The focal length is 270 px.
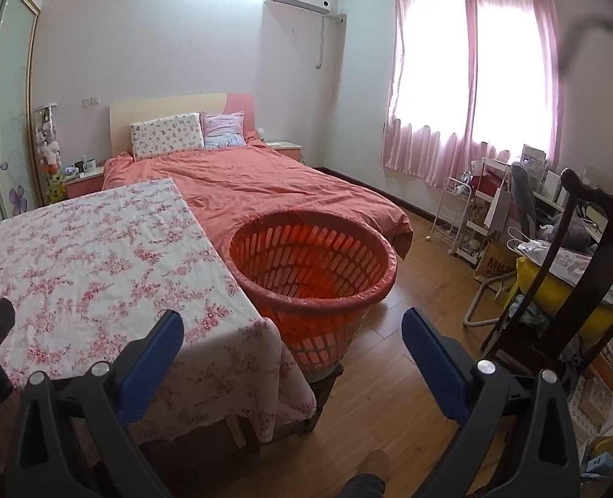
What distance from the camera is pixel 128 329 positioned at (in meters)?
0.221

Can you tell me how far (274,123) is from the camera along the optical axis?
9.429 feet

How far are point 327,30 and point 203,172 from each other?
8.765 feet

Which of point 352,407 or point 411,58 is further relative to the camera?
point 411,58

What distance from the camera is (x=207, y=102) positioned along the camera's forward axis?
7.285 ft

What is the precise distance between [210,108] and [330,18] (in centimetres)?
206.6

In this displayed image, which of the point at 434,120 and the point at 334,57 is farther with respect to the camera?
the point at 334,57

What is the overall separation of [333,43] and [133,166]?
287.7 cm

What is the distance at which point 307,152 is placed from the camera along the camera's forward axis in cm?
334.7

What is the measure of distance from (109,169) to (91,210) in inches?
67.13

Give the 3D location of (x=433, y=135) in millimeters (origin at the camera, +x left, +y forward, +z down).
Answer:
(-1222, 2153, -1062)

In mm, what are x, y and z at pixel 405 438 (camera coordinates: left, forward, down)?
(-375, 751, 706)

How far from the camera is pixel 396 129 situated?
248.0 cm

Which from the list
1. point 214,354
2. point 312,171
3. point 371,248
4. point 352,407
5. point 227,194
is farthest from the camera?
point 312,171

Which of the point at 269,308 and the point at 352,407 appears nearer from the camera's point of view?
the point at 269,308

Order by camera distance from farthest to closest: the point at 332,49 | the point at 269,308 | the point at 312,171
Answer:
1. the point at 332,49
2. the point at 312,171
3. the point at 269,308

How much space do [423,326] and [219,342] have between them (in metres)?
0.205

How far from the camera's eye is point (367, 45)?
2393 mm

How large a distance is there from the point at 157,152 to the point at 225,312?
7.410ft

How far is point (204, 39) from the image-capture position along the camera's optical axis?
6.274 feet

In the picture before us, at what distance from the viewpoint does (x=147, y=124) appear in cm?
187.8

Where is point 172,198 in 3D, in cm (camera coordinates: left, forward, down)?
(29.2, 52.2, -10.9)

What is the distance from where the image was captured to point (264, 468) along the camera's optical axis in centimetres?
63.9
